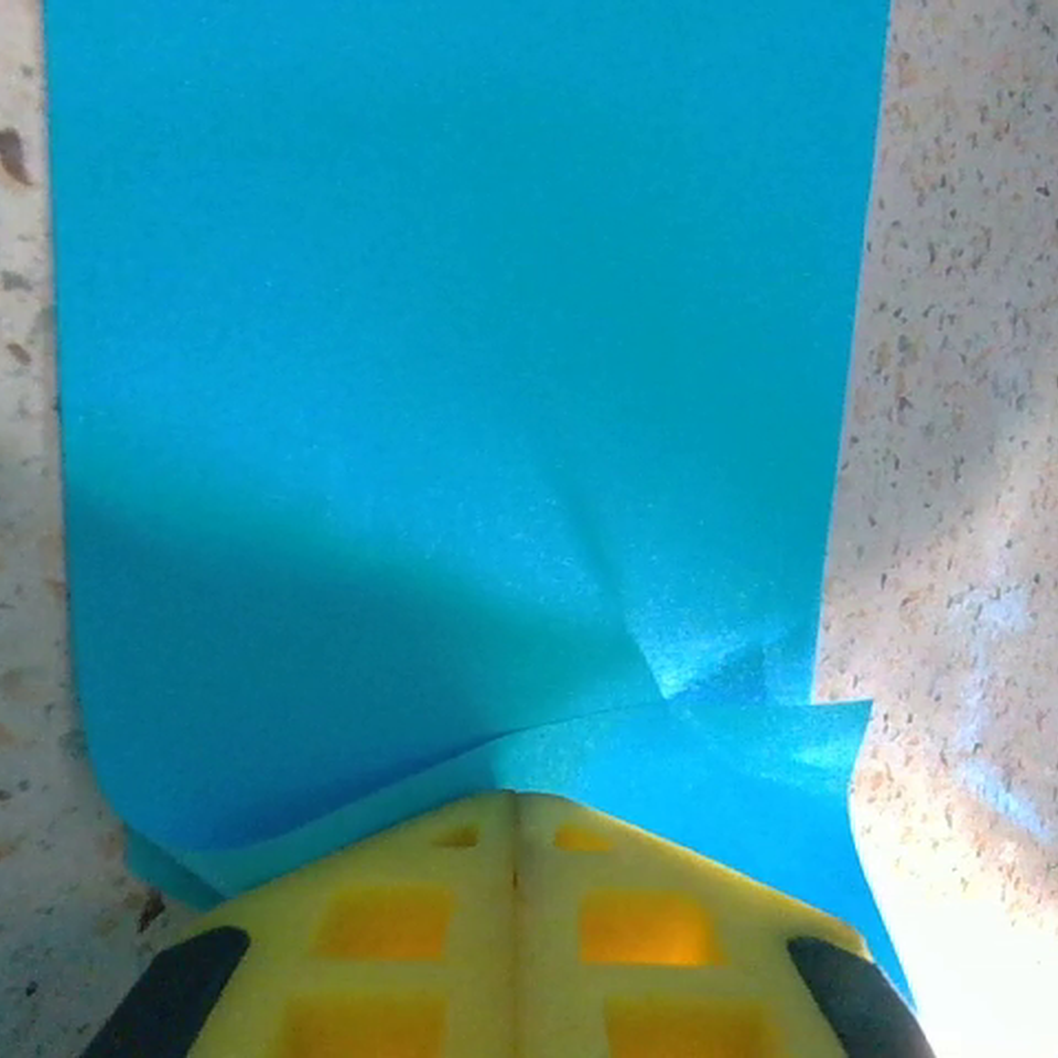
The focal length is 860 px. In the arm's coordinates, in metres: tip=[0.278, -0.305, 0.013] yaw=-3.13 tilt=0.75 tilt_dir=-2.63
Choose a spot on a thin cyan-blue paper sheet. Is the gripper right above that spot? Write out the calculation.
Thin cyan-blue paper sheet: pixel (455, 303)
Where the gripper would land: (498, 833)
Gap right in the image ≈ -0.005 m
Gap up in the image ≈ 0.056 m
Image right, in the arm's axes = (cos(yaw), sin(yaw)) = (cos(-3.13), sin(-3.13)) = (-1.000, -0.012)
Image up, in the arm's axes = (-sin(yaw), cos(yaw)) = (0.012, -1.000)
Move = gap right · image right + gap up · image up = -0.005 · (-1.000, -0.012) + 0.056 · (0.012, -1.000) = (0.006, -0.056) m
Goal = tip + move = (0.278, -0.305) + (0.006, -0.056) = (0.284, -0.361) m
Distance to move = √(0.006² + (-0.056)²) = 0.056 m
Lined up (within 0.02 m)? 0.056 ≥ 0.02, so no
